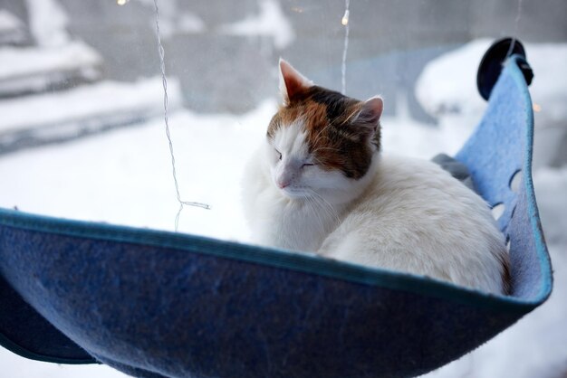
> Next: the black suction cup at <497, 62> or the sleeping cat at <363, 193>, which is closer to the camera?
sleeping cat
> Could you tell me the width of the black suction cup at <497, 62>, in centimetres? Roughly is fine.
7
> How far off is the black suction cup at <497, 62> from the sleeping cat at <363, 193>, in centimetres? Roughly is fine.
31
